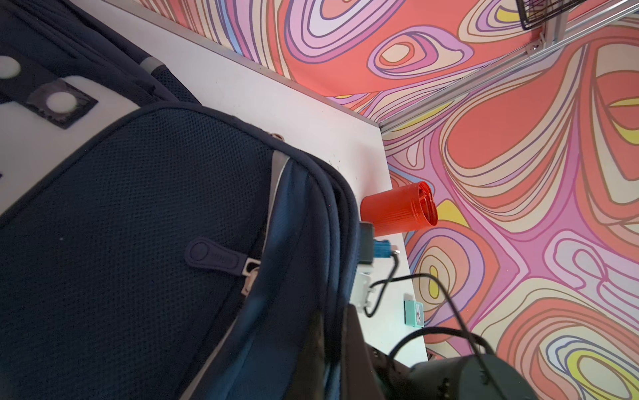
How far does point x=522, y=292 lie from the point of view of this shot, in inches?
about 22.1 in
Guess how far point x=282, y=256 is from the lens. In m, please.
about 0.122 m
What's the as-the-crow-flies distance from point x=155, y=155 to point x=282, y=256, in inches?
about 4.6 in
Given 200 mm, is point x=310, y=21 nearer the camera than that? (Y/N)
N
